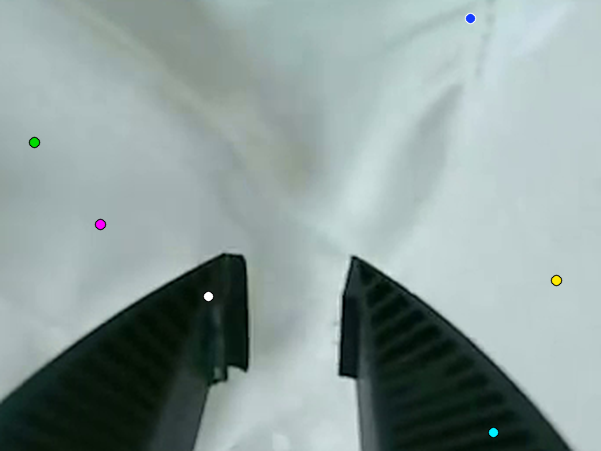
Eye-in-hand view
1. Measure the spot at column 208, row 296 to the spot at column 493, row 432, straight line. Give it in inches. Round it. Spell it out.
two inches
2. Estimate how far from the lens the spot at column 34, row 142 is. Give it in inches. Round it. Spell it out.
six inches
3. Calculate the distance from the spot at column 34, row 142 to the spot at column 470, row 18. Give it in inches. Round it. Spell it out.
three inches
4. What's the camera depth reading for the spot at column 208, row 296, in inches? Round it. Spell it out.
five inches
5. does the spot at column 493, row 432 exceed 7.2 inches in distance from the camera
nope
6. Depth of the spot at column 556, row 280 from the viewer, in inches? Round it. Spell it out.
seven inches
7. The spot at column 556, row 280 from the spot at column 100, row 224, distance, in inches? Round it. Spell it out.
four inches
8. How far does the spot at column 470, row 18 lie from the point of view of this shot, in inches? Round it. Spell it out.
six inches
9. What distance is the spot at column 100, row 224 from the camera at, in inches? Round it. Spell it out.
six inches
